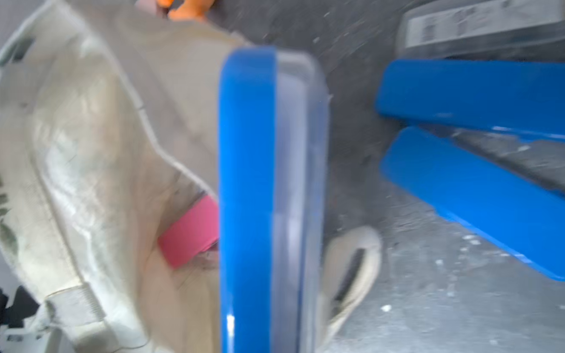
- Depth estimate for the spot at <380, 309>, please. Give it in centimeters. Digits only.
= 28.3
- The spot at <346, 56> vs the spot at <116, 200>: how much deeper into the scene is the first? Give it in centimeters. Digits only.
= 13.6
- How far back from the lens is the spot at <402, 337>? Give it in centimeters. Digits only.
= 26.9
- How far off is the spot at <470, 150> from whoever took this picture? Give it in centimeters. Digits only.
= 26.2
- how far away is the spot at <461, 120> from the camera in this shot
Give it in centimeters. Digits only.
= 25.4
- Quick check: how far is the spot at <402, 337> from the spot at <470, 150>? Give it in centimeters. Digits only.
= 17.3
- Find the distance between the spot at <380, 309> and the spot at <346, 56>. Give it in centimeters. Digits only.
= 25.5
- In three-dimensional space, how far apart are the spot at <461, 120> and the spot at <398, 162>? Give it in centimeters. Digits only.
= 5.7
